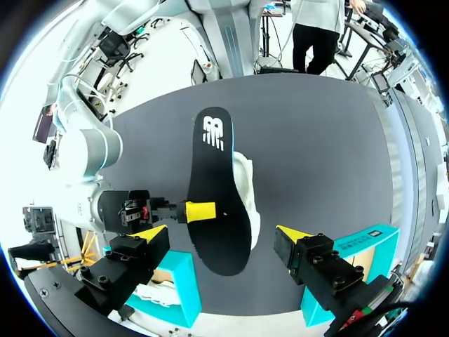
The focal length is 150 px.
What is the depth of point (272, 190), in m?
0.44
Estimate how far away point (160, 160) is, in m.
0.53
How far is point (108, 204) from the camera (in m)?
0.17
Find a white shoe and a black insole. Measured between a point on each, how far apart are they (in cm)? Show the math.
White shoe: pixel (242, 165), depth ≈ 38.1 cm
Black insole: pixel (220, 239), depth ≈ 19.0 cm
Offset in the image plane ≈ 12.2 cm
Depth offset = 38.1 - 19.0 = 19.1 cm
Total distance = sqrt(offset in the image plane^2 + depth offset^2) = sqrt(12.2^2 + 19.1^2) = 22.7 cm
